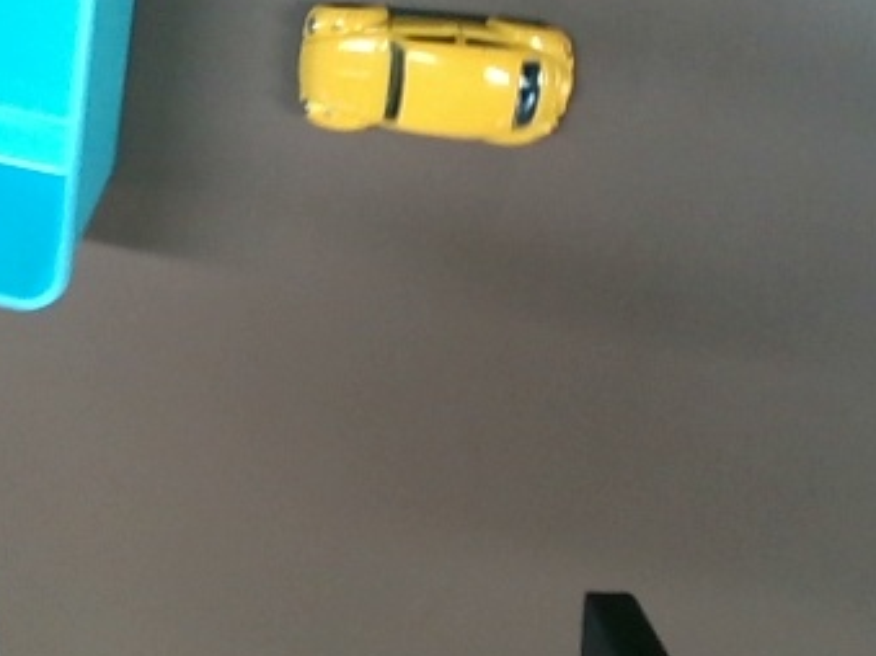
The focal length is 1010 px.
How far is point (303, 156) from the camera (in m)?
0.417
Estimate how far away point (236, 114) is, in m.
0.411
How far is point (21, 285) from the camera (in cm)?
34.3
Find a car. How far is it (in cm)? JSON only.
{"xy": [440, 73], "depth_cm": 37.1}
